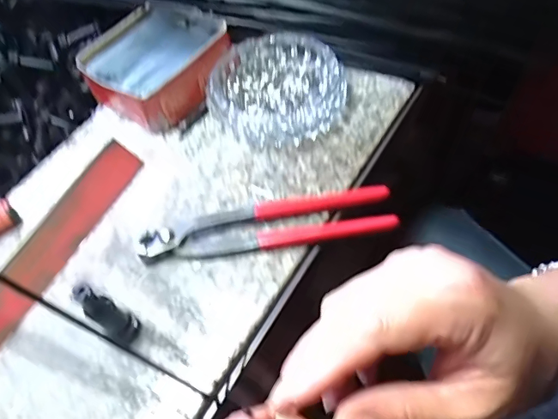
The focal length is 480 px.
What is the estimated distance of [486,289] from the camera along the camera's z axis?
0.581 feet

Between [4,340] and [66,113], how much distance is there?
0.705ft

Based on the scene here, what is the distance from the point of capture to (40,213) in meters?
0.414

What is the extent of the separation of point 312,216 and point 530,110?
126.5 centimetres

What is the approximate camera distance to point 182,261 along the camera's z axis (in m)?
0.367

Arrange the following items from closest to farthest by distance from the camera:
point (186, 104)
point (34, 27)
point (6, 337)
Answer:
point (6, 337)
point (186, 104)
point (34, 27)

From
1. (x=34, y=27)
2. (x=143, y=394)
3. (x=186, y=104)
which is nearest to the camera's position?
(x=143, y=394)

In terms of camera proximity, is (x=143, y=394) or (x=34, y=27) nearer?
(x=143, y=394)

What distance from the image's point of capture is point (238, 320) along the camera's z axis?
33.9 cm

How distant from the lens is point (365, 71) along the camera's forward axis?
46.7 centimetres

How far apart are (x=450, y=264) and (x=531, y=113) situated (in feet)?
4.648

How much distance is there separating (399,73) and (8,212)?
37.5 cm

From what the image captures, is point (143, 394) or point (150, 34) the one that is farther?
point (150, 34)

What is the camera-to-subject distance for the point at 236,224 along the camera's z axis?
14.97 inches

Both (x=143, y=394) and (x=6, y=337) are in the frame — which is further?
(x=6, y=337)

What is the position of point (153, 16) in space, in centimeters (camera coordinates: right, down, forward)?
(-12.5, -19.2, 47.5)

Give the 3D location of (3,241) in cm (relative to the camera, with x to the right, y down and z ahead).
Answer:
(-23.0, 2.7, 40.0)

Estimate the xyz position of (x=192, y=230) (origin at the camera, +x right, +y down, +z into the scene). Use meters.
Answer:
(-0.067, 0.016, 0.370)

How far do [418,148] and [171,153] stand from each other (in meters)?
1.204

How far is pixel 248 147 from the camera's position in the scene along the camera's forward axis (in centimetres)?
42.6

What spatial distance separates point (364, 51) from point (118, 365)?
348 millimetres

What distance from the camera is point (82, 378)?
328 millimetres

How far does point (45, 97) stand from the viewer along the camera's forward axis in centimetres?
47.4
